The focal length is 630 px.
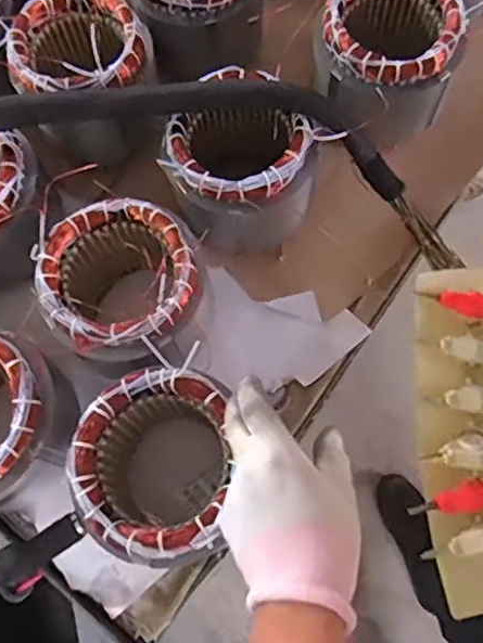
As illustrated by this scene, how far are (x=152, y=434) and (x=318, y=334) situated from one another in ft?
0.672

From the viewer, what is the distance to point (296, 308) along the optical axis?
694 mm

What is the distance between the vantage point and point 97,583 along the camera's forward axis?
62.8 cm

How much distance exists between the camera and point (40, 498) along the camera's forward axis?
26.03 inches

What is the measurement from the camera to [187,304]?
0.568m

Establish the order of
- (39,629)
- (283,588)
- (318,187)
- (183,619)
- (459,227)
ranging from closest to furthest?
(283,588) < (318,187) < (39,629) < (183,619) < (459,227)

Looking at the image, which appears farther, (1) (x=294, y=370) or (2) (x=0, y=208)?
(1) (x=294, y=370)

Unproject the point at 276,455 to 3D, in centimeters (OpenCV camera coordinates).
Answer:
(2.2, 8.8, 43.0)

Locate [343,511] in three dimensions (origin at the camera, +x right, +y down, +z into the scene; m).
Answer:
(0.066, 0.122, 0.429)

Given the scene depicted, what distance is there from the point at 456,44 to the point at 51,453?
0.561 metres

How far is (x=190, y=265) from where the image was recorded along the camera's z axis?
1.810 ft

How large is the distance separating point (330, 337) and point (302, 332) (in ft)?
0.101

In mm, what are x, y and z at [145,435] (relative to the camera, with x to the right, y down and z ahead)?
(-100, 115, 656)

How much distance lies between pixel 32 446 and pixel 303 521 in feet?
0.828

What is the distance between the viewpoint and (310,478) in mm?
429

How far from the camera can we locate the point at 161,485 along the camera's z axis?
647mm

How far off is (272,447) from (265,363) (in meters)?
0.259

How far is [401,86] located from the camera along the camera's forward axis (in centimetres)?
63.8

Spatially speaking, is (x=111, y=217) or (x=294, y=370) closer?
(x=111, y=217)

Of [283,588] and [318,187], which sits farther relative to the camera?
[318,187]

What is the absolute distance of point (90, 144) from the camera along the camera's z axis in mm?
711

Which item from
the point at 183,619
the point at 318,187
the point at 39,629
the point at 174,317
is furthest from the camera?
the point at 183,619

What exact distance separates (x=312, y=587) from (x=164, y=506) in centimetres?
27.7
